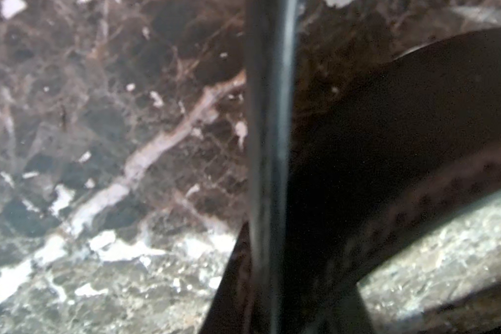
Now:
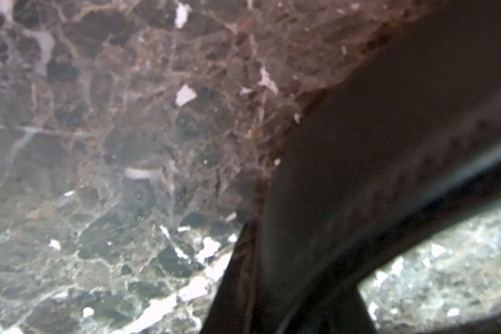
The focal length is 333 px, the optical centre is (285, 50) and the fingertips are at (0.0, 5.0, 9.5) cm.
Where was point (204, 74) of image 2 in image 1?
out of view
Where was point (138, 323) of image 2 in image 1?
out of view
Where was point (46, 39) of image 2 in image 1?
out of view
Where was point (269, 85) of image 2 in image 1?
out of view
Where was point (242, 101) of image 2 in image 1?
[81, 12]
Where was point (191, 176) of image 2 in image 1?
[31, 108]
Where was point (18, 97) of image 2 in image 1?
out of view
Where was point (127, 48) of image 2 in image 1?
out of view
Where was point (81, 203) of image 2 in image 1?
out of view
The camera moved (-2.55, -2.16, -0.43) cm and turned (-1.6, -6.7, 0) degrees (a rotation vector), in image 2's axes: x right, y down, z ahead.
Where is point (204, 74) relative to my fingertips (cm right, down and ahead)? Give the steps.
Match in image 1: out of view, so can't triangulate
Depth by eye ~ 8.0 cm
Right of the camera = (x - centre x) * depth / focal length = (204 - 285) * 8.0 / 333 = -1.9 cm
Down from the camera = (y - centre y) * depth / focal length = (74 - 50) * 8.0 / 333 = 0.6 cm
From the fingertips = (right, down, depth) - fingertips = (-1.9, 0.6, 8.0) - (0.0, 5.0, 9.5) = (-1.9, -4.4, -1.5) cm
Between the fingers? no
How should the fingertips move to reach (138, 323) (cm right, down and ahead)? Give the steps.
Match in image 1: out of view, so can't triangulate
Depth by eye ~ 11.5 cm
Right of the camera ~ -5.1 cm
Down from the camera ~ 8.9 cm
From the fingertips = (right, down, depth) - fingertips = (-5.1, 8.9, 11.5) - (0.0, 5.0, 9.5) = (-5.1, 3.9, 2.0) cm
Between the fingers? no
